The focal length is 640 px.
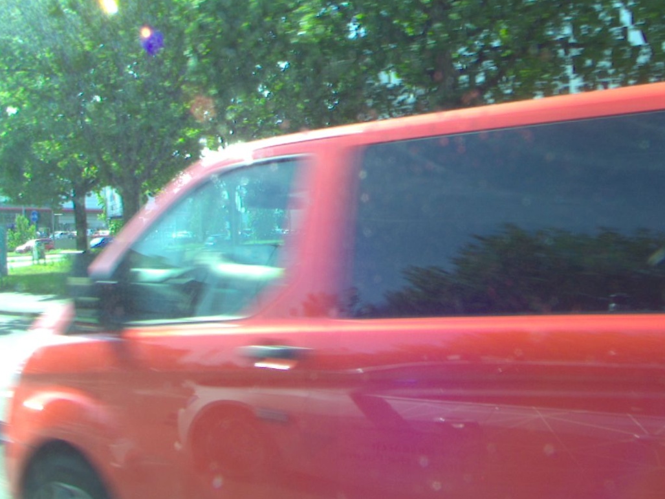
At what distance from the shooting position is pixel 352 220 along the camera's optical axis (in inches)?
82.8

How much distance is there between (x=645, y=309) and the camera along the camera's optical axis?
63.3 inches

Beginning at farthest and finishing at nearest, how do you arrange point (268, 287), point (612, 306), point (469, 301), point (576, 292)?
point (268, 287) → point (469, 301) → point (576, 292) → point (612, 306)

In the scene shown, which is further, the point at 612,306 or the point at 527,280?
the point at 527,280

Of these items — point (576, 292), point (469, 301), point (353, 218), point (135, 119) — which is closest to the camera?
point (576, 292)

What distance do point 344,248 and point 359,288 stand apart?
0.13m

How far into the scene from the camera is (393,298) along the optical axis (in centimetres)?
197

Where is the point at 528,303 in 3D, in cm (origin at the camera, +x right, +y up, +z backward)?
(52, -14, -172)

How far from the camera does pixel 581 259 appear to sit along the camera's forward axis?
5.75 feet

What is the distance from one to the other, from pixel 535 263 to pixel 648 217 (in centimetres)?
59

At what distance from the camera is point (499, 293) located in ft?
6.30

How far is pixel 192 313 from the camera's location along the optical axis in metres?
2.44

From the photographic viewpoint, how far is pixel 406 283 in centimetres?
212

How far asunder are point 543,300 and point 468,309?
24cm

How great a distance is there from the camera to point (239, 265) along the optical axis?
2572 mm

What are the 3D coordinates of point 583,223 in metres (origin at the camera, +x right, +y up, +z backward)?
(0.81, 0.08, -2.07)

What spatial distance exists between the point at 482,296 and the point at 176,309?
130 cm

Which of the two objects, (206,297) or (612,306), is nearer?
(612,306)

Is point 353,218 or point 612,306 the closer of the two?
point 612,306

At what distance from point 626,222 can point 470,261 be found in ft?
1.89

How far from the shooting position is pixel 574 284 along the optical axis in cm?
171

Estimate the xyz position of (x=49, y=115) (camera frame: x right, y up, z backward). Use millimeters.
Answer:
(-10170, 4615, -22526)

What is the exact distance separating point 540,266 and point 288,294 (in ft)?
2.71
